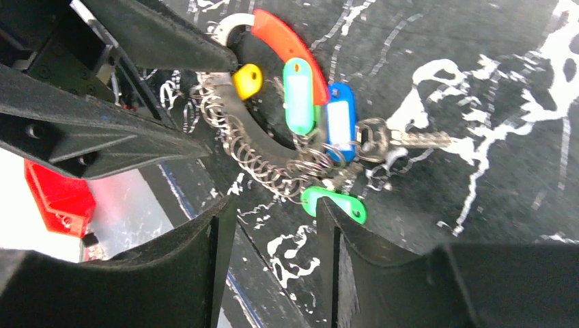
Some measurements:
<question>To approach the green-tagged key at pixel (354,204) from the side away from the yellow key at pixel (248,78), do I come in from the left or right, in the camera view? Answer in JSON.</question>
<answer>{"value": "right"}</answer>
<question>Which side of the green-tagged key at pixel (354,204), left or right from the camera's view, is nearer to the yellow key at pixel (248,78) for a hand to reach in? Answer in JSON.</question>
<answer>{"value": "left"}</answer>
